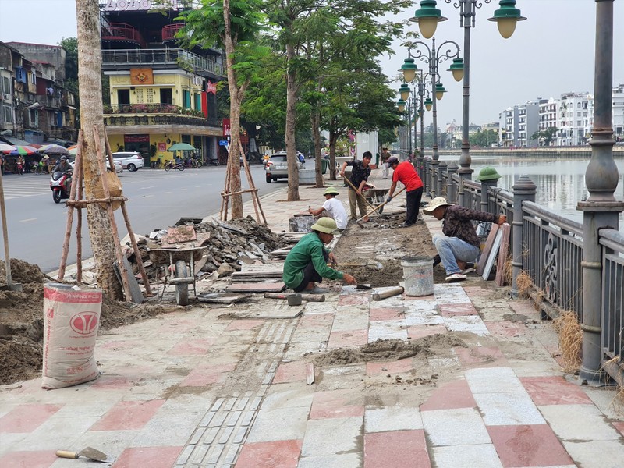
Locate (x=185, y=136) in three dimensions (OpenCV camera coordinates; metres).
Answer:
(-12.57, -9.71, 75.94)

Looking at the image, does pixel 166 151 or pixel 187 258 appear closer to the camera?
pixel 187 258

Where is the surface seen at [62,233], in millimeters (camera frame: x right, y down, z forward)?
(-5519, -9, 16953)

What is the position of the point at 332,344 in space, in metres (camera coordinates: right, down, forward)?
(0.19, 1.01, 7.04)

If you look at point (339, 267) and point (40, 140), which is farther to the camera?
point (40, 140)

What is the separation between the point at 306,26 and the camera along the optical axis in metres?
21.6

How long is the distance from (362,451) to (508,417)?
969mm

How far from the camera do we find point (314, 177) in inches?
1532

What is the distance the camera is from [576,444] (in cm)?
421

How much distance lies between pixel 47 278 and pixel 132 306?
3.34 feet

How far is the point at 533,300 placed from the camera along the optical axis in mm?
7852

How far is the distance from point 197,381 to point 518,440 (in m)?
2.71

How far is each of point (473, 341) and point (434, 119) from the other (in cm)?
2402

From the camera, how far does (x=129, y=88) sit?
7269cm

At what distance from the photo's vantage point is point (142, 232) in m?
17.3

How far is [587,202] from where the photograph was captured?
203 inches

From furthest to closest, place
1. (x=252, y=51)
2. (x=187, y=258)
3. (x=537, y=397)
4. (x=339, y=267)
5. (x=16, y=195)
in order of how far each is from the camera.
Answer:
1. (x=16, y=195)
2. (x=252, y=51)
3. (x=339, y=267)
4. (x=187, y=258)
5. (x=537, y=397)

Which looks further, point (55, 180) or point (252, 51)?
point (55, 180)

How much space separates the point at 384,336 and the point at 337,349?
55cm

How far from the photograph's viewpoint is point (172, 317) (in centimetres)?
863

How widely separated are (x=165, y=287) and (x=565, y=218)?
5.80 meters

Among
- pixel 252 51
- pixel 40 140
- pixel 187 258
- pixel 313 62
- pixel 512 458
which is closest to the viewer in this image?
pixel 512 458

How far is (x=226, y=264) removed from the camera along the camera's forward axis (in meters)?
11.8
